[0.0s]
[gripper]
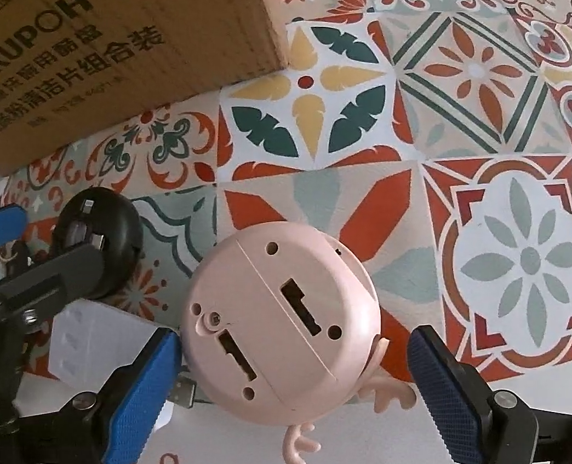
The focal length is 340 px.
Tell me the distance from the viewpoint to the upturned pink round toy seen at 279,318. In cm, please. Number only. 10.1
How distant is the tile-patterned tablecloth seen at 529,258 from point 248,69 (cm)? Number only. 15.9
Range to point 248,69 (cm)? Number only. 15.5
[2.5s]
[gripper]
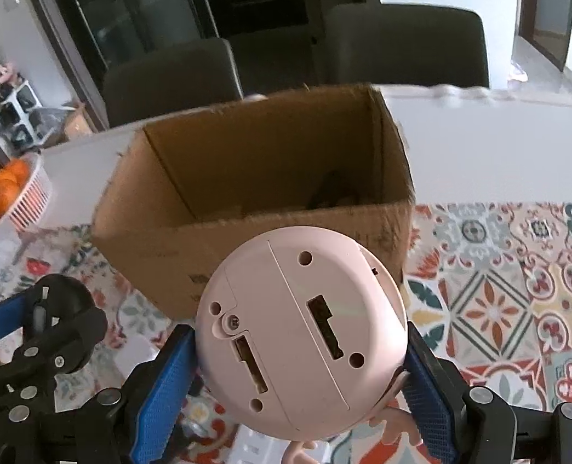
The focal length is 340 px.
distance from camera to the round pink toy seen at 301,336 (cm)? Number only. 9.4
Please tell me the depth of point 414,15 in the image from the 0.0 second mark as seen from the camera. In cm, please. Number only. 15.8
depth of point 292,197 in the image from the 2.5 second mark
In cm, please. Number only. 38.4
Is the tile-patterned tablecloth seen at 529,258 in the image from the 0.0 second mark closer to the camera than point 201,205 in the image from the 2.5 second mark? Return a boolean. true
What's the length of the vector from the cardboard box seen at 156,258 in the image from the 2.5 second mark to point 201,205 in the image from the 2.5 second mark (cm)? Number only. 17.6
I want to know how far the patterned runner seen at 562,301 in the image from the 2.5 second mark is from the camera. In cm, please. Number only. 25.8
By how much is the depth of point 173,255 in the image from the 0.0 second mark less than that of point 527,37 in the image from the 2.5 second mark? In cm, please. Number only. 222.7
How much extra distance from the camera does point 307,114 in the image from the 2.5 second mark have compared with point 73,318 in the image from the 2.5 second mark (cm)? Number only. 17.3
